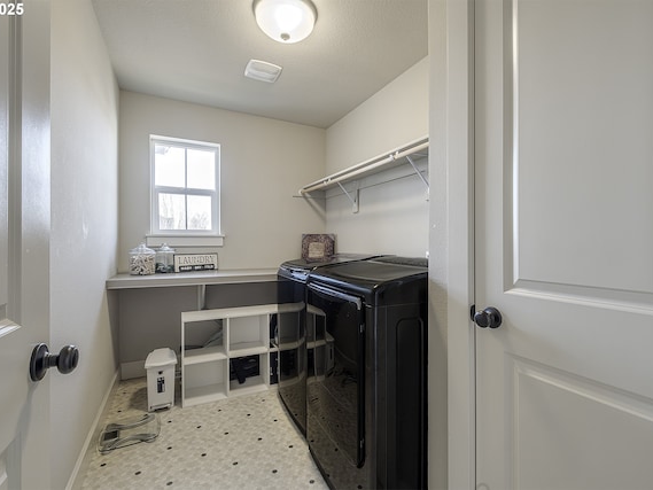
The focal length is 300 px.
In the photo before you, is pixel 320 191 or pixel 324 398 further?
pixel 320 191

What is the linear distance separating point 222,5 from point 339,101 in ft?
4.23

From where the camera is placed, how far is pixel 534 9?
811mm

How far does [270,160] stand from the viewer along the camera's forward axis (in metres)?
3.13

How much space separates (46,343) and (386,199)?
2129 millimetres

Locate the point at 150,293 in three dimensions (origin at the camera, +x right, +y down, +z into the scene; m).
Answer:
(-1.56, 0.43, 2.71)

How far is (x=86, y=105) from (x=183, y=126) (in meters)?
1.20

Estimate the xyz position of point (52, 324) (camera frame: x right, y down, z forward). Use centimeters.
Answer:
(-104, 30, 117)

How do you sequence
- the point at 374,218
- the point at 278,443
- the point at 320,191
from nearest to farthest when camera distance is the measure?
1. the point at 278,443
2. the point at 374,218
3. the point at 320,191

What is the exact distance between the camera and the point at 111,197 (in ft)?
7.54

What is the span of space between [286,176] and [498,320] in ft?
8.82

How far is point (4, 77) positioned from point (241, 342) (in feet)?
7.51

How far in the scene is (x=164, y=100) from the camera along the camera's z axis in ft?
8.88

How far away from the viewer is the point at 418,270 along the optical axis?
1269 mm

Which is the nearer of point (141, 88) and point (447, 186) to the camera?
point (447, 186)

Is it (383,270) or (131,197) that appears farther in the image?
(131,197)

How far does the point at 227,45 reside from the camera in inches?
76.2

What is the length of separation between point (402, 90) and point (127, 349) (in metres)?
3.15

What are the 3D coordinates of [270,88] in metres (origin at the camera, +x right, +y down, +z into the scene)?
(-0.47, -1.31, 2.50)

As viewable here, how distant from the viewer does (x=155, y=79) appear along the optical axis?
240 centimetres

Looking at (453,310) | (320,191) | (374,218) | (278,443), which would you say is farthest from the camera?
(320,191)

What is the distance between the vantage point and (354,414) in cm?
118

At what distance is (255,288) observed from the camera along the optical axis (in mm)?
3057
